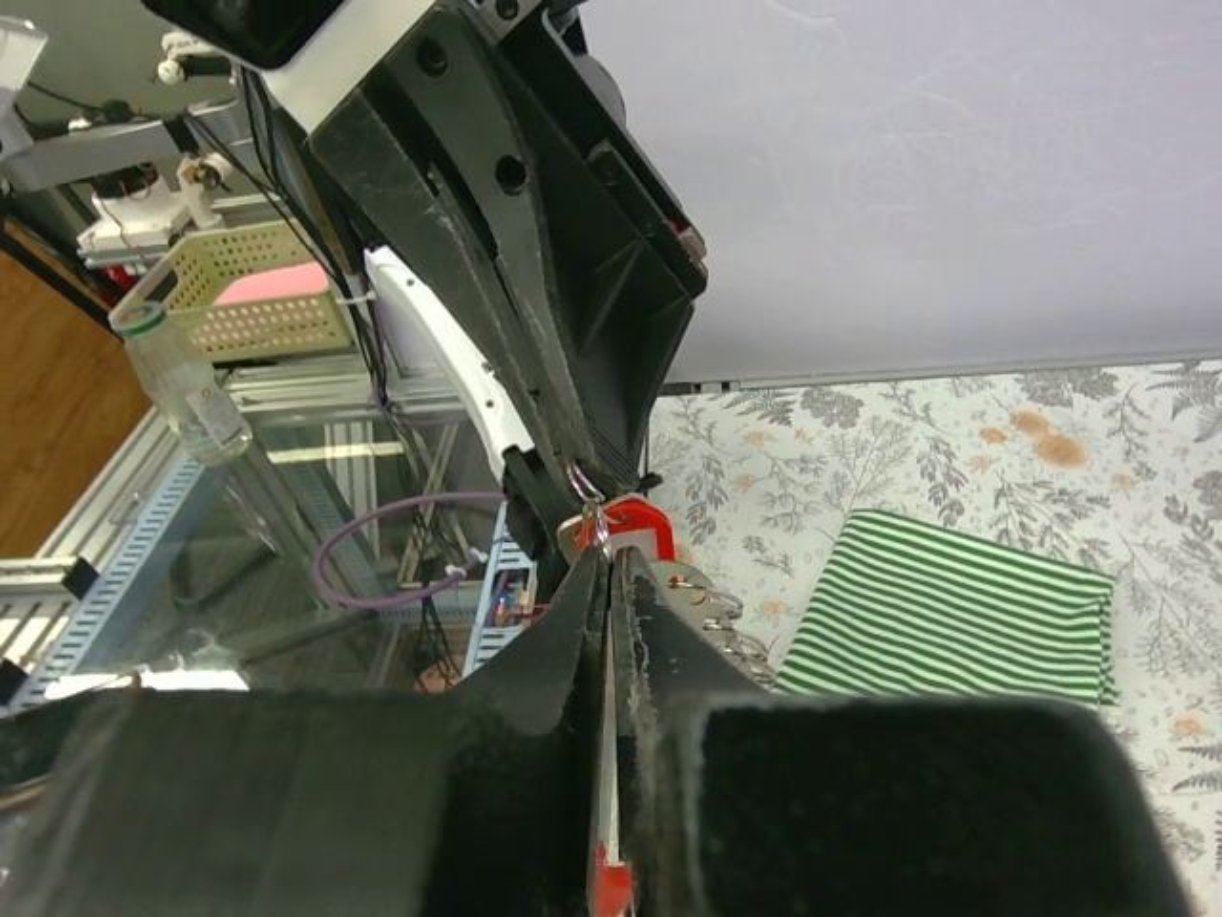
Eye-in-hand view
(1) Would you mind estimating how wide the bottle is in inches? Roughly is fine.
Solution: Roughly 3 in.
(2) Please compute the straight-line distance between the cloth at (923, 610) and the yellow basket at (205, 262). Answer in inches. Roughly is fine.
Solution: Roughly 41 in.
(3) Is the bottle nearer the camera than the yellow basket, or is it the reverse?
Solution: The bottle.
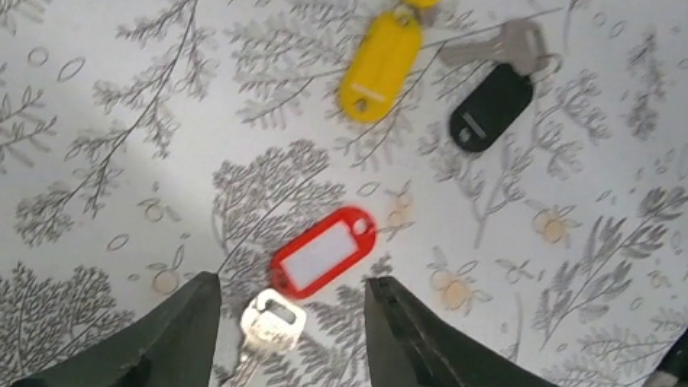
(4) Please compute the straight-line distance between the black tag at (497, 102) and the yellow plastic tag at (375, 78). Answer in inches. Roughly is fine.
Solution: Roughly 2 in.
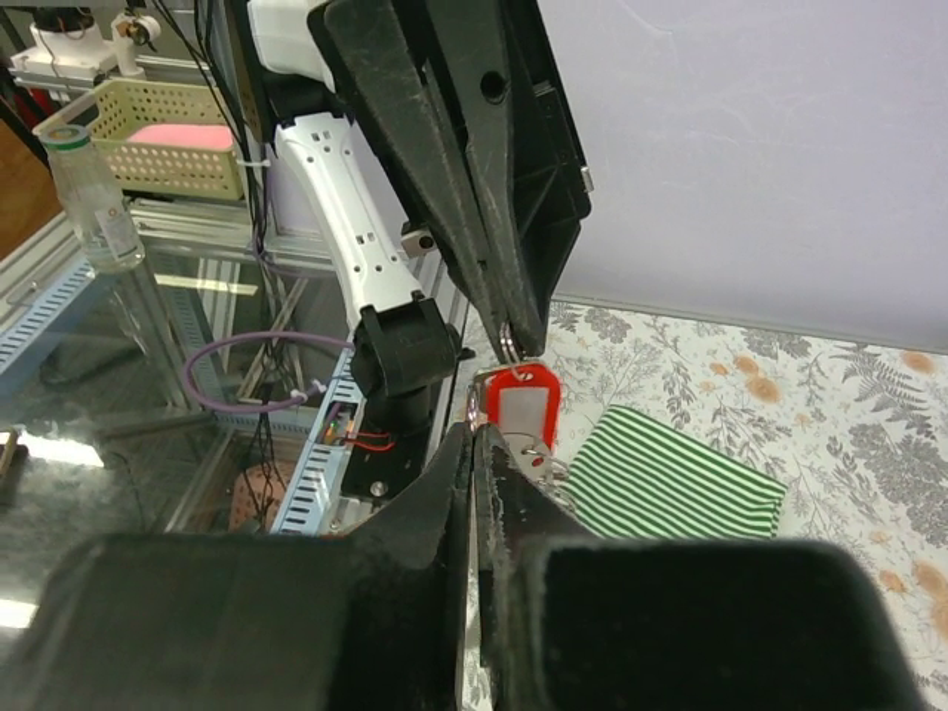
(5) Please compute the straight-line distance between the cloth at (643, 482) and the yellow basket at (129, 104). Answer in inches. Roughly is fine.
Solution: Roughly 41 in.
